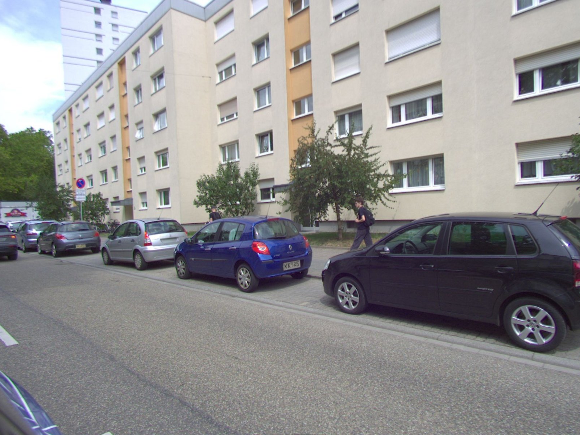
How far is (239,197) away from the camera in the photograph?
20611 millimetres

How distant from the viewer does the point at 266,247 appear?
23.6 ft

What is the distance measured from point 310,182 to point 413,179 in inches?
207

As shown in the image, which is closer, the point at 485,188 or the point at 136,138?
the point at 485,188

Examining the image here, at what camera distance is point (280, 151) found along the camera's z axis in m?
20.8

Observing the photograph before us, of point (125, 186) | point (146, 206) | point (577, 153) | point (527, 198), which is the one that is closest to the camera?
point (577, 153)

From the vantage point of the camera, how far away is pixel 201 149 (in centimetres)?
2597

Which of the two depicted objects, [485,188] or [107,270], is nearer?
[107,270]

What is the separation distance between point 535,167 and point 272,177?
43.7 feet

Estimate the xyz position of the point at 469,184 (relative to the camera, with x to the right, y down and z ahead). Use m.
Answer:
(6.60, -1.18, 12.97)

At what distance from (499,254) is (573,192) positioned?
9419 mm

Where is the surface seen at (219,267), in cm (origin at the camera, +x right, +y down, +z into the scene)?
(-150, 104, 786)

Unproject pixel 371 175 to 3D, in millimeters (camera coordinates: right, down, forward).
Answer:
(3117, -1577, 13764)

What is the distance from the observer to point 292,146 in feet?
67.0

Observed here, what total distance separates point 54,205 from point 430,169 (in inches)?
1576

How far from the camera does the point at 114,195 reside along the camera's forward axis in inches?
1362

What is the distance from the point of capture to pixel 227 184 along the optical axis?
838 inches

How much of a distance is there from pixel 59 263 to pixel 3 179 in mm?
62571

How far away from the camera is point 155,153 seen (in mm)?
27683

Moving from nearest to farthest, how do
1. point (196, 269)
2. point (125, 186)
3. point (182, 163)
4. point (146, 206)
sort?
point (196, 269), point (182, 163), point (146, 206), point (125, 186)

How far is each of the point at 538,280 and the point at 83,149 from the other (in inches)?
1840

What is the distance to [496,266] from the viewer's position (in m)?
3.95

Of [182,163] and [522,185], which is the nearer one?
[522,185]
